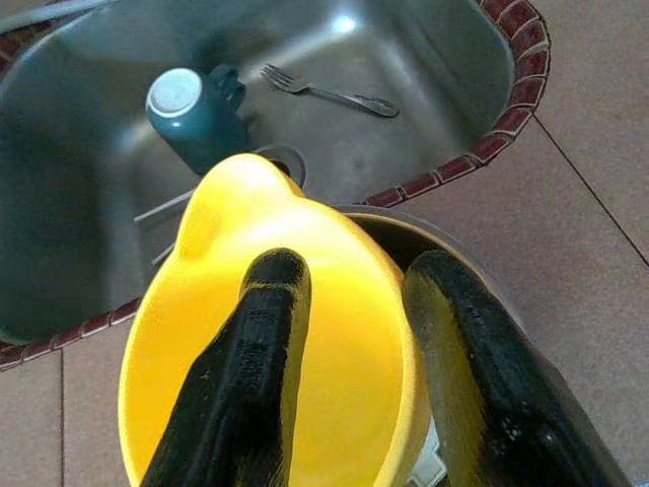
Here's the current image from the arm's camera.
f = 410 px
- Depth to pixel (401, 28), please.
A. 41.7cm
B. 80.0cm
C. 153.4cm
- A
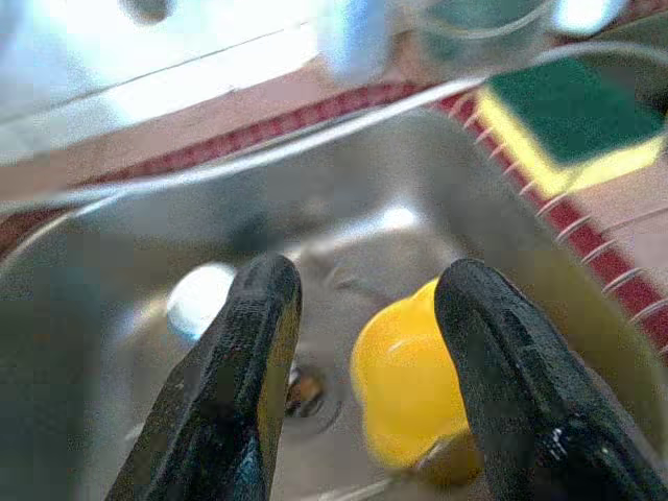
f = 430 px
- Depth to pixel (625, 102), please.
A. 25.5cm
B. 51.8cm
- A
